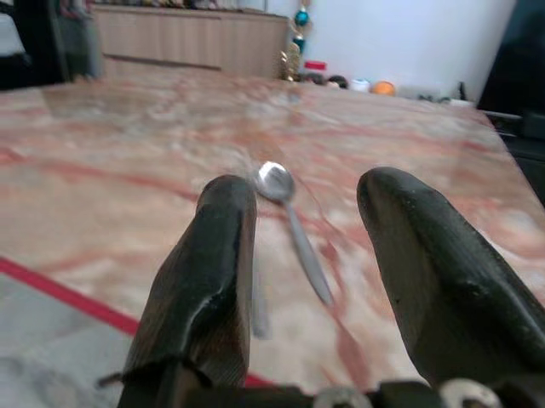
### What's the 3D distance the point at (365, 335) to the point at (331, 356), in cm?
2.7 cm

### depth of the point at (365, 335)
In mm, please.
198 mm

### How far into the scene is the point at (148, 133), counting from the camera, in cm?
49.2 cm

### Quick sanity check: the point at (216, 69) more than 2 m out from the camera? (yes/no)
no

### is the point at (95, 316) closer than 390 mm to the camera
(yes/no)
yes

